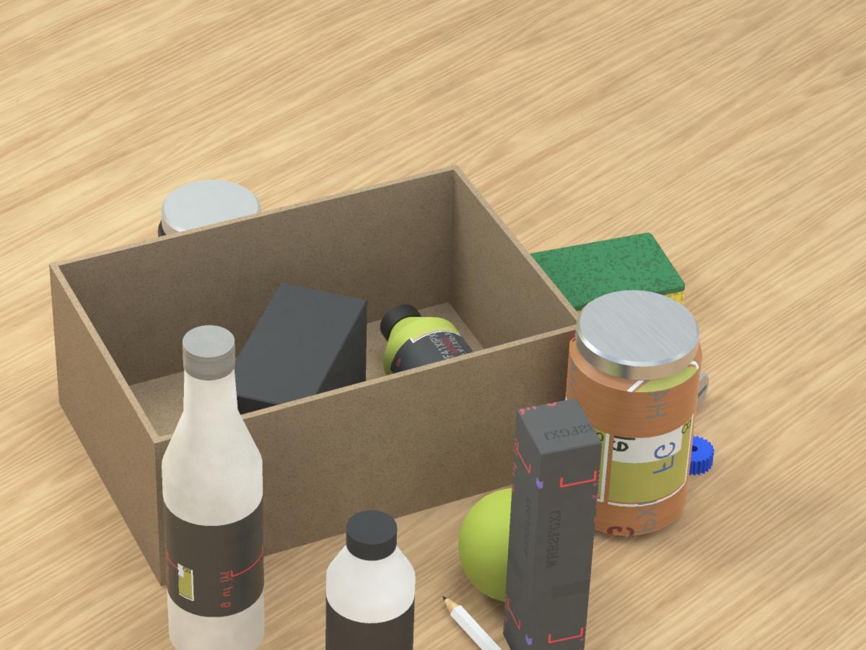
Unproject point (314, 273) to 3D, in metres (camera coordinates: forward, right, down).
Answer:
(1.913, -0.083, -0.036)

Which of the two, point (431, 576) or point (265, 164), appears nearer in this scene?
point (431, 576)

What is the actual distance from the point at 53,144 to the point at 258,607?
22.88 inches

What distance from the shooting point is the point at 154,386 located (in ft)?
6.234

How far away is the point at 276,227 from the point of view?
1.874m

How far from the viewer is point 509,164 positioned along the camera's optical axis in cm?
213.2

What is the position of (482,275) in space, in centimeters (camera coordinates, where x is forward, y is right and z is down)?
(191.2, 3.5, -3.5)

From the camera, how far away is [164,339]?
188.9cm

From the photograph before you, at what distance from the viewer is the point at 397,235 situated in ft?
6.320

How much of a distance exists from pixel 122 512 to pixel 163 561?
74mm

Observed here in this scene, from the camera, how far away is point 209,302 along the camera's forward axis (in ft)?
6.192

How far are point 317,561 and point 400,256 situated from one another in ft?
0.883

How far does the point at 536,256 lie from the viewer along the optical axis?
6.484 ft

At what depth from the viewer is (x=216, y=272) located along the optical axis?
187.4 centimetres

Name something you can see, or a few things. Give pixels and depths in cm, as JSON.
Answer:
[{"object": "bottle", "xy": [213, 507], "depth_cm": 161.3}, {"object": "box", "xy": [551, 527], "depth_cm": 161.3}]

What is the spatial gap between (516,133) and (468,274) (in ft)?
0.855

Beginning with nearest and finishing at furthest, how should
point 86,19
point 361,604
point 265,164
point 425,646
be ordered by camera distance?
point 361,604 → point 425,646 → point 265,164 → point 86,19
